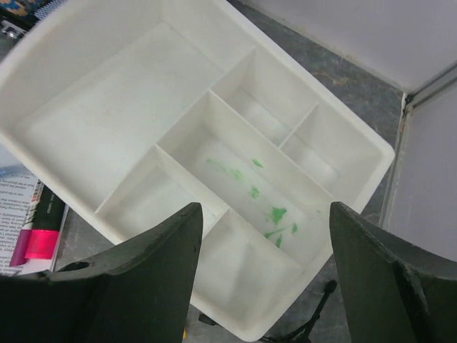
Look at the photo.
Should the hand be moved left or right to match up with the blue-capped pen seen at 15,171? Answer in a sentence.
Measured against the claw, the blue-capped pen seen at 15,171 lies left.

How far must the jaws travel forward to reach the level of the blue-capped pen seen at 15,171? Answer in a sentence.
Moving straight along its axis, the tool tip reaches the level of the blue-capped pen seen at 15,171 after 0.155 m.

